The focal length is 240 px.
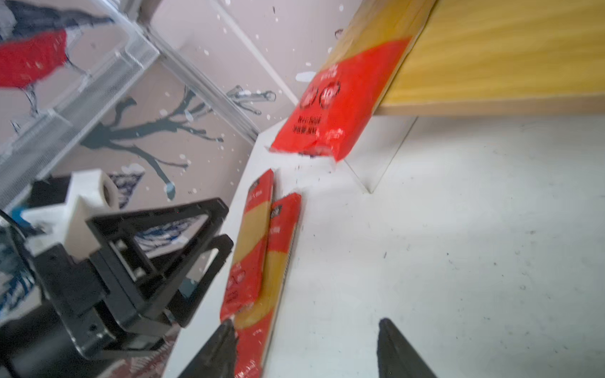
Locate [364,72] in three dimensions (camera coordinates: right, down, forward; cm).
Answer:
(4.5, -7.8, 17.3)

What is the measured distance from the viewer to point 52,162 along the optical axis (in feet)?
1.393

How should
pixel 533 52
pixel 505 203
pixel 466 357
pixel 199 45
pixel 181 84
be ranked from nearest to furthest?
pixel 533 52, pixel 466 357, pixel 505 203, pixel 199 45, pixel 181 84

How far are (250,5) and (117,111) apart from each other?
14.76 inches

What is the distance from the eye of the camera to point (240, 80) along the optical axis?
69.4 centimetres

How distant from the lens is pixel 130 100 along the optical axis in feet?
1.898

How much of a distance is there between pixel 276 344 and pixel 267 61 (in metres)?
0.600

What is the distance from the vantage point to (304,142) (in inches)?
7.41

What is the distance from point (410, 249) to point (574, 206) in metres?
0.142

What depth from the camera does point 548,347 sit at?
170mm

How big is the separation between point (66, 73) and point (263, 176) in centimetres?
43.8

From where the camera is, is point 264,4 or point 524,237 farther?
point 264,4

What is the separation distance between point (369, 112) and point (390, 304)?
19.6 cm

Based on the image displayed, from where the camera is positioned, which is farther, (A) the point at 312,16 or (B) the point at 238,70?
(B) the point at 238,70

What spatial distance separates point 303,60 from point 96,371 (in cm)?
63.0

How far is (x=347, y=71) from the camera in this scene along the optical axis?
18.1cm

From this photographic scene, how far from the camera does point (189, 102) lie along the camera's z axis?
0.691 meters

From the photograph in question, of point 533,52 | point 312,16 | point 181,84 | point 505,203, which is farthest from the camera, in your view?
point 181,84

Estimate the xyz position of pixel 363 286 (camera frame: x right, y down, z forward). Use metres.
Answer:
(0.075, 0.110, 0.287)

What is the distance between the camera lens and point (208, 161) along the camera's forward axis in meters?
0.696

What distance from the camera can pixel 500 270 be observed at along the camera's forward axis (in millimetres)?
211

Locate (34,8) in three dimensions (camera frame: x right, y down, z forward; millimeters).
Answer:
(-524, -331, 485)

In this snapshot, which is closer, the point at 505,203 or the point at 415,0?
the point at 415,0
